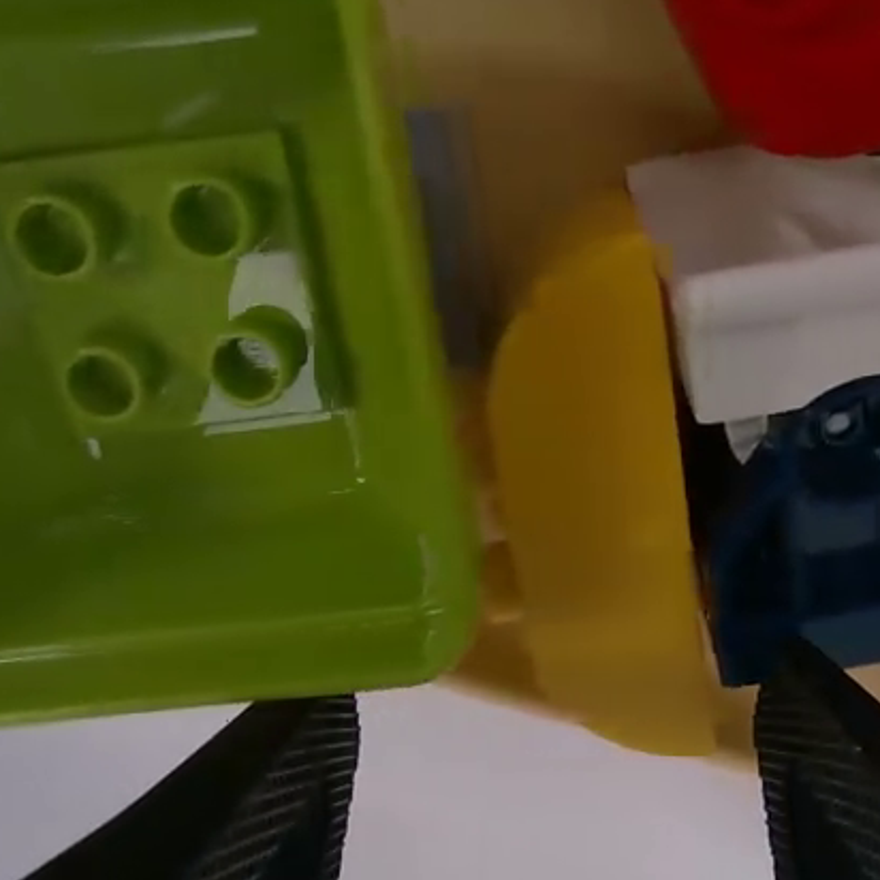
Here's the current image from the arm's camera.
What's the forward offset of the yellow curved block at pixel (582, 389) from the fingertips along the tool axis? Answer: 7 millimetres.
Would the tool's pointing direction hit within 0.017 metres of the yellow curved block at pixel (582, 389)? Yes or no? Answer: no
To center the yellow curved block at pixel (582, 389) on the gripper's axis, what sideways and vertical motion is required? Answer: Shift 2 millimetres right and 35 millimetres up.
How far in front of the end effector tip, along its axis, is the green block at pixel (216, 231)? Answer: I'd say 21 millimetres.
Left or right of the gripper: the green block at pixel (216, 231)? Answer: Left!
